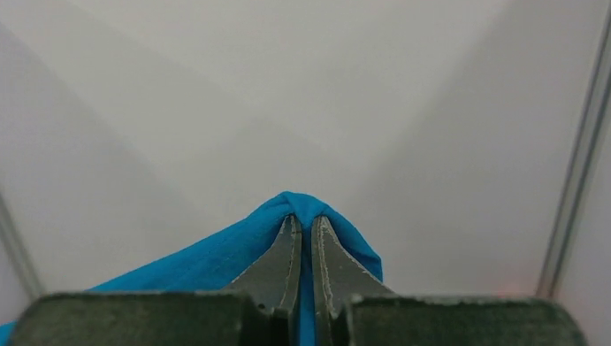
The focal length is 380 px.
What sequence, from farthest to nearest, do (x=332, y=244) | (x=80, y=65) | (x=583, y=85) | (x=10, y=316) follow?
(x=10, y=316) > (x=80, y=65) > (x=583, y=85) > (x=332, y=244)

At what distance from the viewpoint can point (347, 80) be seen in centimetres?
64.8

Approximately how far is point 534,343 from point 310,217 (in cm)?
10.8

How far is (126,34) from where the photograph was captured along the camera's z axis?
2.239ft

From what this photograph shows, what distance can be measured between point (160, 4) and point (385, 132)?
44.1cm

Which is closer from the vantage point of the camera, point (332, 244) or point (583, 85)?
point (332, 244)

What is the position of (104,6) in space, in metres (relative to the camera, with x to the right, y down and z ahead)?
(-0.348, -0.288, 0.668)

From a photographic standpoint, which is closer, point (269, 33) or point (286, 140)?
point (269, 33)

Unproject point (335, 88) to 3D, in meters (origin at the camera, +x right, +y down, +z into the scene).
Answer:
(0.052, -0.144, 0.658)

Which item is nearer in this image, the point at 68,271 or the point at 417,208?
the point at 417,208

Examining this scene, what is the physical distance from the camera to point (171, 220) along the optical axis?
0.834 metres

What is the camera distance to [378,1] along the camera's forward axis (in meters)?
0.588

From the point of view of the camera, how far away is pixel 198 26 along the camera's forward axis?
0.654 m

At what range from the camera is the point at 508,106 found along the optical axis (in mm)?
619

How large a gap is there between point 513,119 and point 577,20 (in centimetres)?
16.4

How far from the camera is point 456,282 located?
779 millimetres

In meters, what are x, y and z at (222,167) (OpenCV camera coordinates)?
(-0.164, -0.010, 0.761)

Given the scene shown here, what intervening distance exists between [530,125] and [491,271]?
0.306 metres

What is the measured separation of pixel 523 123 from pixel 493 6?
195 mm

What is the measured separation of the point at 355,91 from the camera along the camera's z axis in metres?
0.654

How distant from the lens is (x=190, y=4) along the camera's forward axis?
2.105 feet

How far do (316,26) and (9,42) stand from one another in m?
0.585

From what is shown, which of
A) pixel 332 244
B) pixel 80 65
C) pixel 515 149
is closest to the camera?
pixel 332 244
